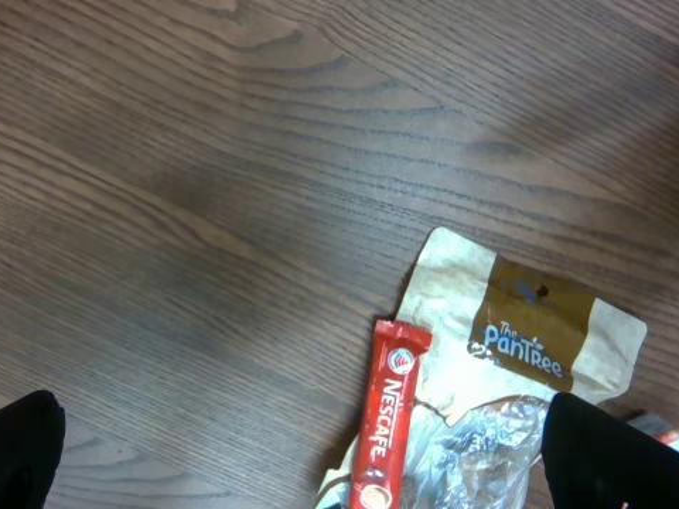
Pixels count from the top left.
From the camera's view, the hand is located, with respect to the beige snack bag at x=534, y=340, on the left.
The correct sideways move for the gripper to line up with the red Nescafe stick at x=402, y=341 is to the right.
